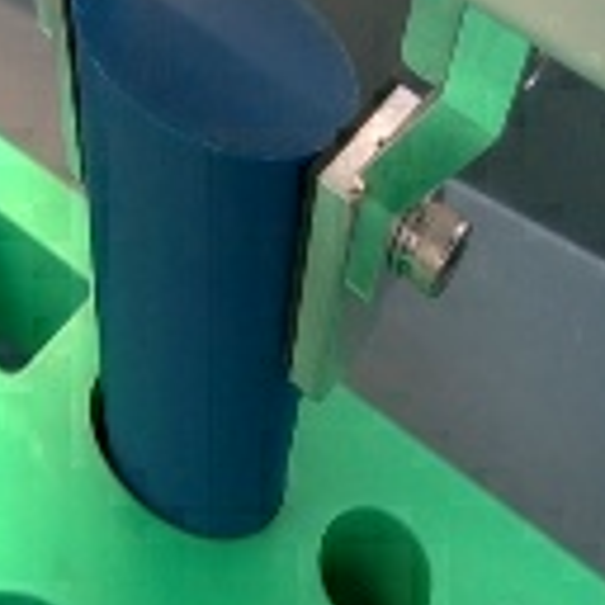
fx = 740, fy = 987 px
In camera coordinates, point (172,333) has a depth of 13.8 centimetres.
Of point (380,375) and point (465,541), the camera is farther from point (380,375).
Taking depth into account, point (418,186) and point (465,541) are 9.3 centimetres apart.
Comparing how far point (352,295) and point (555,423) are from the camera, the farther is point (555,423).
